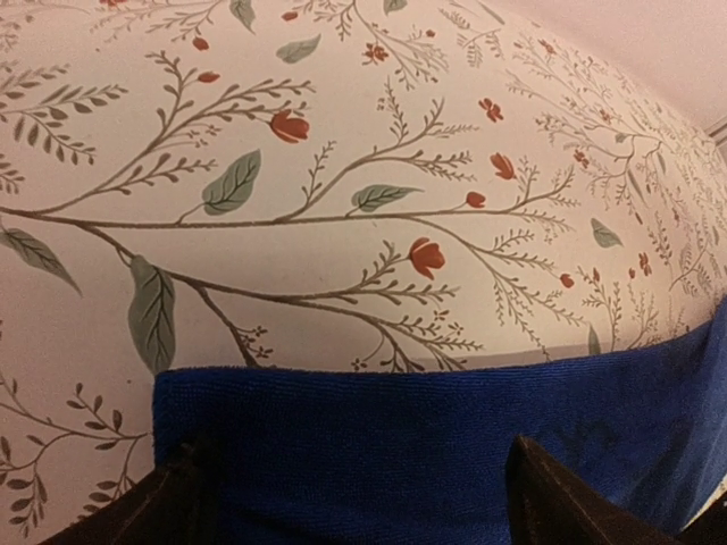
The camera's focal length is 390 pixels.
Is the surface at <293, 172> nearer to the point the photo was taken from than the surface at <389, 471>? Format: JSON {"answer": false}
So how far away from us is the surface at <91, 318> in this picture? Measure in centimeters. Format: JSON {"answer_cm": 9.8}
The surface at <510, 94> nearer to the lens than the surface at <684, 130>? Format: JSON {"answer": true}
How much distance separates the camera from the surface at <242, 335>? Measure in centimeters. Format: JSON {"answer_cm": 11.3}
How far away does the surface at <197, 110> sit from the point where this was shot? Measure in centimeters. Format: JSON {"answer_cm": 13.3}
